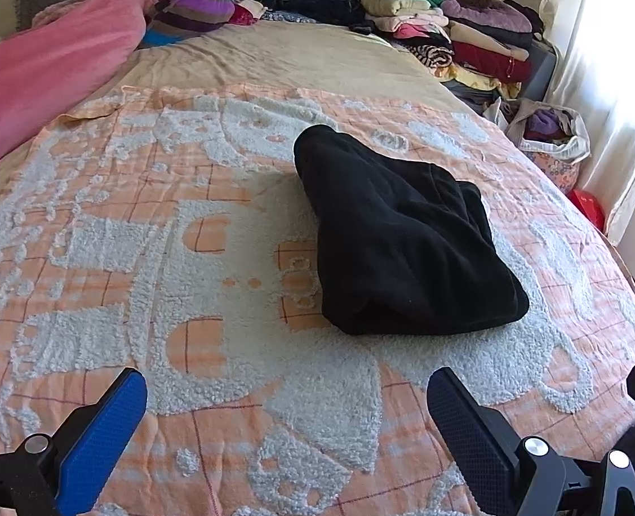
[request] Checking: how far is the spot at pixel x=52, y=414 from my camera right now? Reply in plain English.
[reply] Its depth is about 17.1 cm.
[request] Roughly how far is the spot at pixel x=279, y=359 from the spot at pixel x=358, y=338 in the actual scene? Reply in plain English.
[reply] Looks like 6.5 cm.
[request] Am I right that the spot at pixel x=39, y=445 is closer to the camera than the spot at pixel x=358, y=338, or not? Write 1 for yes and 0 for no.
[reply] 1
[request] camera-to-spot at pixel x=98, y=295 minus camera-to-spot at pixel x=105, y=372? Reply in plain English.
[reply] Just about 4.8 cm.
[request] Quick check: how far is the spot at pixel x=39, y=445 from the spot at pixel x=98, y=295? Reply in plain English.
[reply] Somewhere around 23.4 cm.
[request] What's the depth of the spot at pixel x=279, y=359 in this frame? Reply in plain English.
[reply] I'd estimate 24.4 cm.
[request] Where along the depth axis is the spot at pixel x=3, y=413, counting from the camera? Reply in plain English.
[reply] Somewhere near 15.5 cm.
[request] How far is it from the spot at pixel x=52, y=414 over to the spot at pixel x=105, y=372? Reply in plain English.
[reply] It comes to 5.4 cm.
